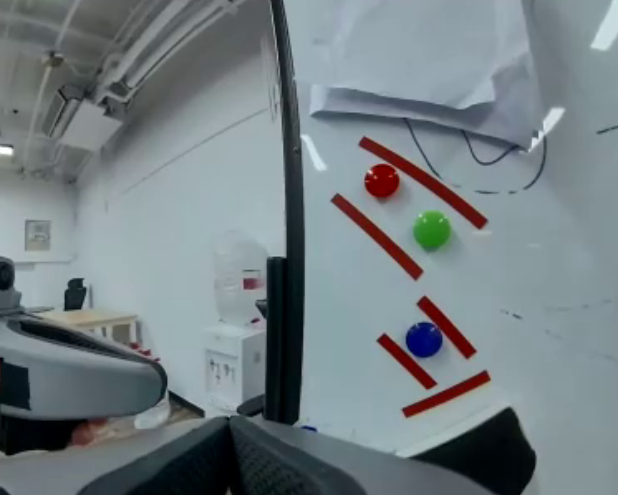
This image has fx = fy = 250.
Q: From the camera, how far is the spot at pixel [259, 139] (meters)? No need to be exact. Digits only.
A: 1.5
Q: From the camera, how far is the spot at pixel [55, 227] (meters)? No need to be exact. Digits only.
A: 2.8
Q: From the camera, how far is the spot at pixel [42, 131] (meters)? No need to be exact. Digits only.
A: 1.9
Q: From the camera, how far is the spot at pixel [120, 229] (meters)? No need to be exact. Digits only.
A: 2.3
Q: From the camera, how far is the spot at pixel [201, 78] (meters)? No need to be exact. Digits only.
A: 1.8
